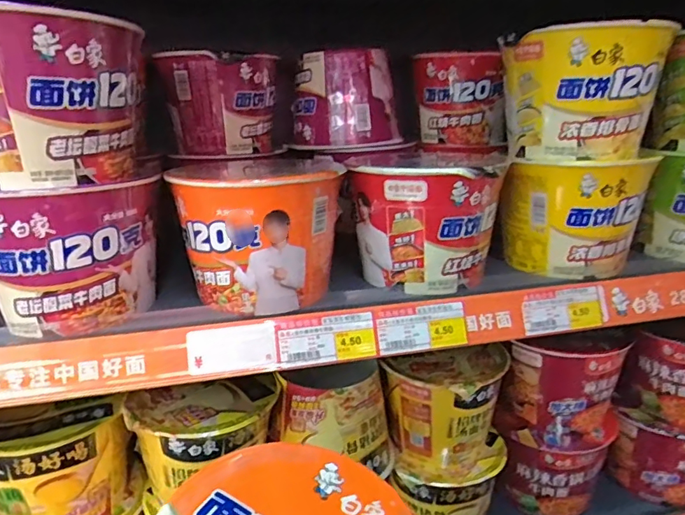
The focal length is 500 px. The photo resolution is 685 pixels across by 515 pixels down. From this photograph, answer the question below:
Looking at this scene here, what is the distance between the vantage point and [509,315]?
0.43 m

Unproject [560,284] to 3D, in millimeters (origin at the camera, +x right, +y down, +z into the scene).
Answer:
(204, 25, 468)

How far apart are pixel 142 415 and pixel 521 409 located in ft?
1.32

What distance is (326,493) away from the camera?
0.26m

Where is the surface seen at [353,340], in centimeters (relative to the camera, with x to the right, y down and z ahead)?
(0.9, 6.6, 39.8)

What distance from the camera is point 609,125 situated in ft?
1.36

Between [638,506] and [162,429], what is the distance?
57.5 cm

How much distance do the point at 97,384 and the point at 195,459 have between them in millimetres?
105

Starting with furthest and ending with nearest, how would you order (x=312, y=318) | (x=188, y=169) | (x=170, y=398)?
(x=188, y=169)
(x=170, y=398)
(x=312, y=318)

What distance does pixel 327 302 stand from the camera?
42.4 cm

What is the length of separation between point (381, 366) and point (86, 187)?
0.31 metres

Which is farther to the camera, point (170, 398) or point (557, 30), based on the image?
point (170, 398)

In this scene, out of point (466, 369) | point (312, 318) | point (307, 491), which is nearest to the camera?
point (307, 491)

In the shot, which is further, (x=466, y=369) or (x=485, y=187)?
(x=466, y=369)

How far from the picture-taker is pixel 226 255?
0.37 m

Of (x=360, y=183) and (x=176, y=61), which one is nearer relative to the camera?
(x=360, y=183)

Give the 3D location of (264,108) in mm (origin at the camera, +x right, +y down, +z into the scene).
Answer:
(-91, -173, 581)

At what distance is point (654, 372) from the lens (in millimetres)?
571

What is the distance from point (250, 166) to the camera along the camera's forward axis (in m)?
0.58

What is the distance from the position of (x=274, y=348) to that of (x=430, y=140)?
390 millimetres

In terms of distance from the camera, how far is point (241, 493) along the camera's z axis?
0.25 m

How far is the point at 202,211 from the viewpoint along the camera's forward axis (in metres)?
0.37

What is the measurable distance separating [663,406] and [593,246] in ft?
0.89
